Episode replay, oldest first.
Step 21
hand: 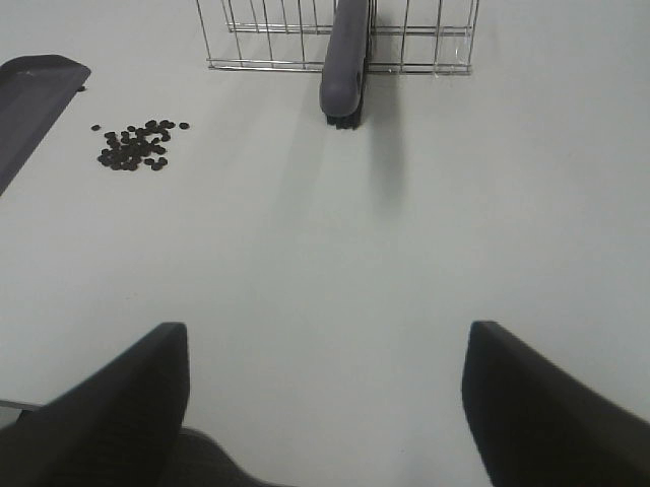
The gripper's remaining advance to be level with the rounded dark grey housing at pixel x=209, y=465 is 148 millimeters.
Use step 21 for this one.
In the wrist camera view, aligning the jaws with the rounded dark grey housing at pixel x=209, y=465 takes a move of 70 millimeters to the left and 184 millimeters down.
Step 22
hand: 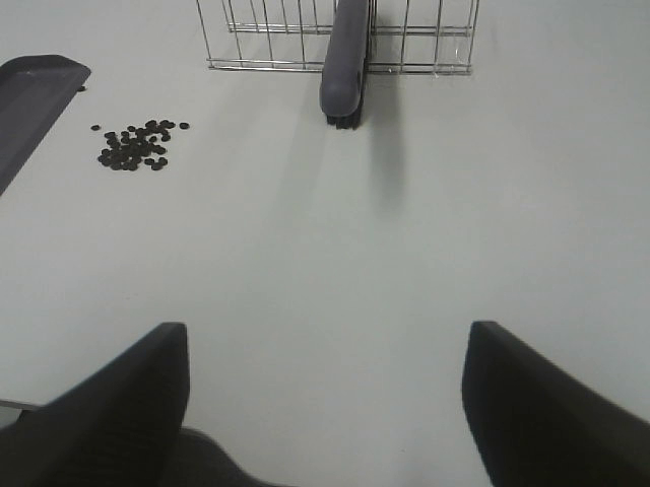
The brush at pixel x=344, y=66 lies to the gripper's right.
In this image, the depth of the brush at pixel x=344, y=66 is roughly 354 millimeters.
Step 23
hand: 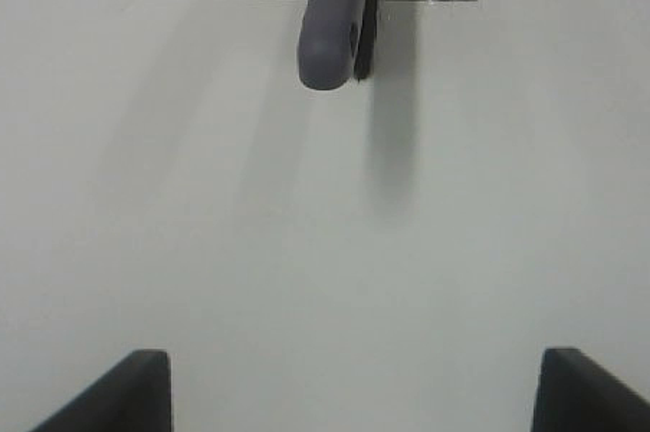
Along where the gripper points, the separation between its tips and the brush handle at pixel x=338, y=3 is 273 millimeters.
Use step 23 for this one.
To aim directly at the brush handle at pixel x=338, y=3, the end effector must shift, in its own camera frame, up.
